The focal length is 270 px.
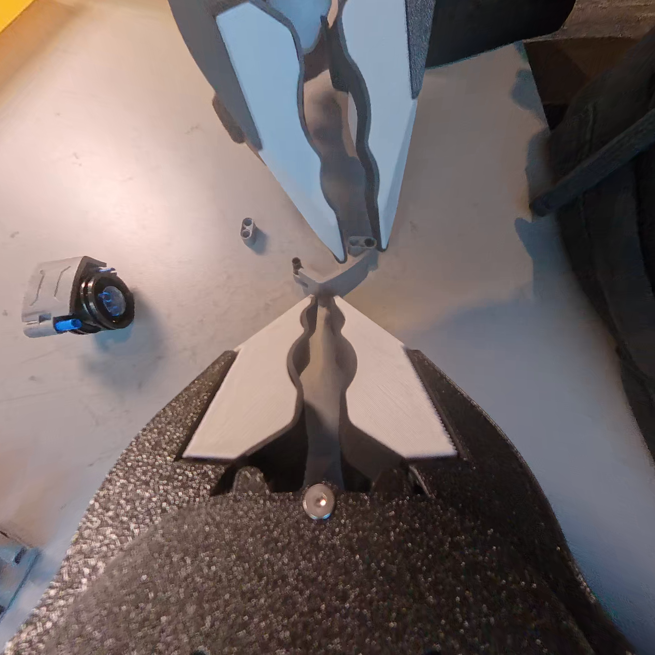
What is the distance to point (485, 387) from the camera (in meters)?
0.147

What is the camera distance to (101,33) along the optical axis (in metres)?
0.227

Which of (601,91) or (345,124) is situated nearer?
(601,91)

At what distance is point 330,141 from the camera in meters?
0.194

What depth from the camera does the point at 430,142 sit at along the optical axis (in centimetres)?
19.3

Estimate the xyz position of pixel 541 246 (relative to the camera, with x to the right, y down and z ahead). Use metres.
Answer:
(0.132, -0.050, 0.169)

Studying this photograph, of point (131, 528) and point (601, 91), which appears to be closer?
point (131, 528)

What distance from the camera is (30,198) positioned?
18.4 centimetres

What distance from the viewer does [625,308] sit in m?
0.124

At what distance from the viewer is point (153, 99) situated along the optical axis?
20.7 centimetres

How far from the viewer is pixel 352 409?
2.96 inches

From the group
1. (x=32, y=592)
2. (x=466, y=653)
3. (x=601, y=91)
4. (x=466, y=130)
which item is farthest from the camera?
(x=466, y=130)

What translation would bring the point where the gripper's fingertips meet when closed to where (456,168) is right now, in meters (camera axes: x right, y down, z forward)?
(0.088, -0.094, 0.034)

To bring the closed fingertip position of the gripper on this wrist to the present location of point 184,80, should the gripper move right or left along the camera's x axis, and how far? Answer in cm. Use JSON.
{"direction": "left", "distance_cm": 11.0}

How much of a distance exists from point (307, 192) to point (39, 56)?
28.5 cm

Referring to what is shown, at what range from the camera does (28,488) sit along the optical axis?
0.137m

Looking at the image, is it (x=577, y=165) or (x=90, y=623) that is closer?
(x=90, y=623)

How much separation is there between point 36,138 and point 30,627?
289 millimetres

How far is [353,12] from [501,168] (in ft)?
0.455

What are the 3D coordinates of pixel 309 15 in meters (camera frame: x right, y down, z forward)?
(-0.008, -0.131, 0.115)

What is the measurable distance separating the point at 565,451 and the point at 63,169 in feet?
1.153

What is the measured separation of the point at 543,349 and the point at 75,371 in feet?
0.853

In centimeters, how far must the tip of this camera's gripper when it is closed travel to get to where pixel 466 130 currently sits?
16.5

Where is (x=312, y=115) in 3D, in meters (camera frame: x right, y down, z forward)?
(-0.011, -0.155, 0.201)

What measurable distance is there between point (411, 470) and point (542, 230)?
0.609 ft

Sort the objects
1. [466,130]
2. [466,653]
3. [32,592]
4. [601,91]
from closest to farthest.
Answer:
[466,653], [32,592], [601,91], [466,130]

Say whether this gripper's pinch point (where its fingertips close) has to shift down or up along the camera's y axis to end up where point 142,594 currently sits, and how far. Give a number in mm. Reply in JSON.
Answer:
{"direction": "down", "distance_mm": 54}
